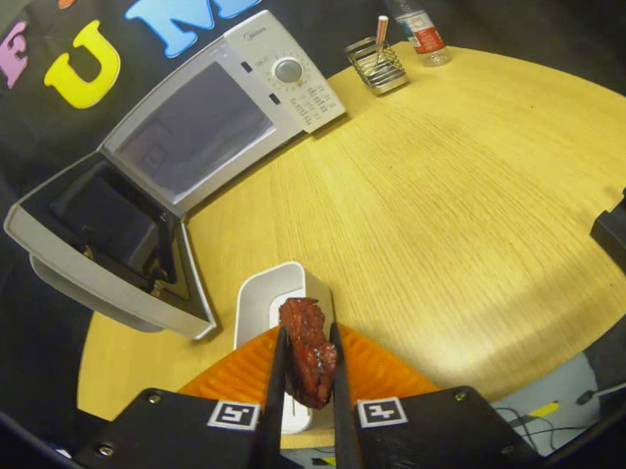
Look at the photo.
Out of the orange ridged mat seen at <374, 367> and the plastic bottle seen at <415, 24>, which is closer in? Answer: orange ridged mat
Out of pixel <359, 275> and the food seen at <309, 350>, which is closer in? Answer: food seen at <309, 350>
Out of the microwave seen at <232, 112> and the white tray seen at <265, 302>, which is closer in? Answer: white tray
